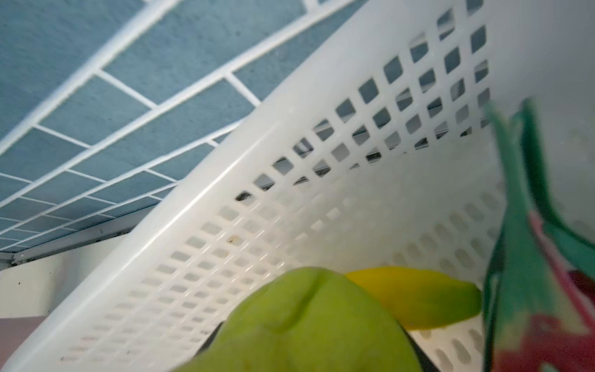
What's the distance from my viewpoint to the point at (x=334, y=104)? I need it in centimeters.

9.3 cm

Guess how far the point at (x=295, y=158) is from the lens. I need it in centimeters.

10.1 cm

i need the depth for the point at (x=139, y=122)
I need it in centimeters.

18.5 cm

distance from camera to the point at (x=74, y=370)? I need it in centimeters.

13.4 cm

